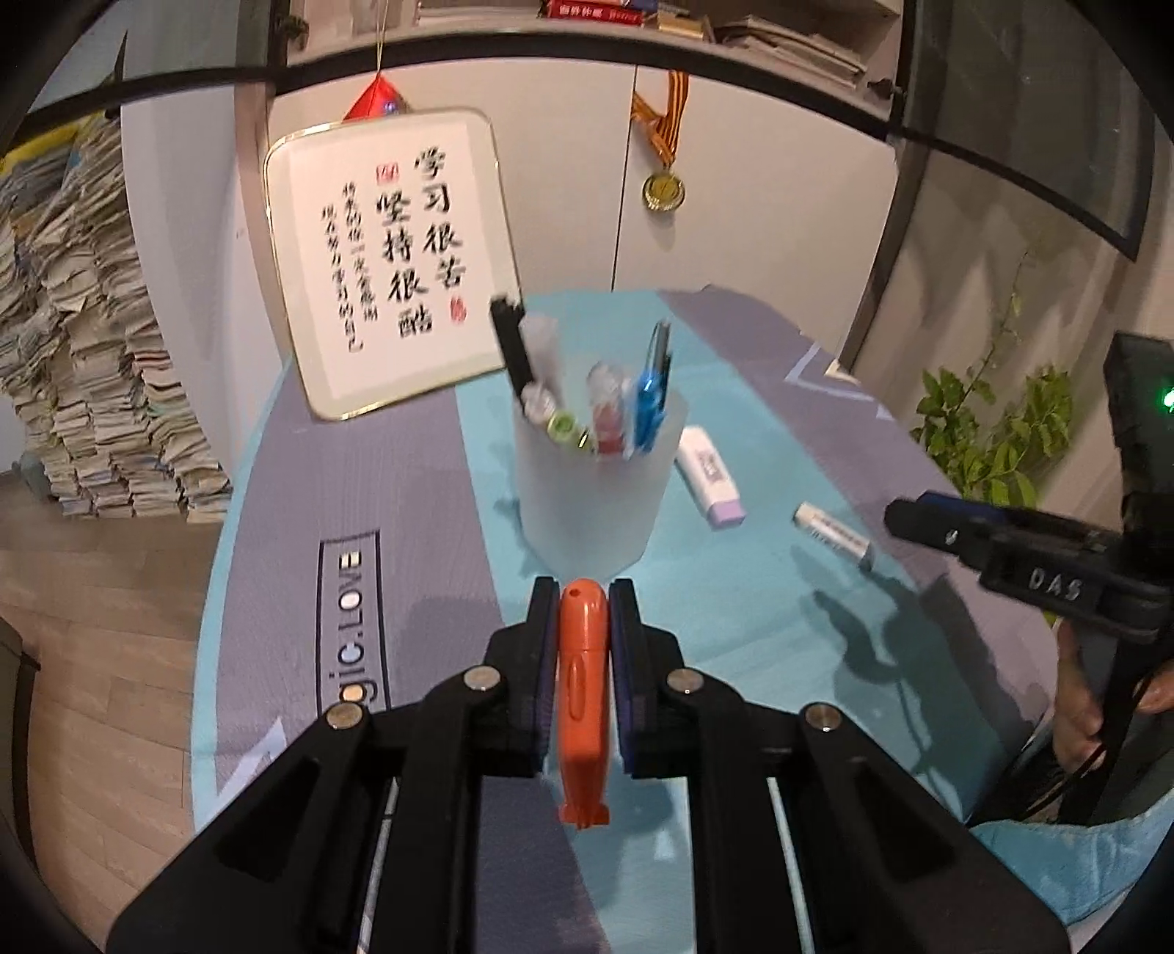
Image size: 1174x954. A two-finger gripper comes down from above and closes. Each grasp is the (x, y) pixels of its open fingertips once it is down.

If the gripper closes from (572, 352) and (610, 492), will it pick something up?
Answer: Yes

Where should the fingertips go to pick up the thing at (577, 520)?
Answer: [[484, 393], [685, 392]]

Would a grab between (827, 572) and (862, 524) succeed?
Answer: Yes

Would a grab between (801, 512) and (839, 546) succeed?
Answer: No

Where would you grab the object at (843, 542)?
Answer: [[821, 563], [842, 514]]

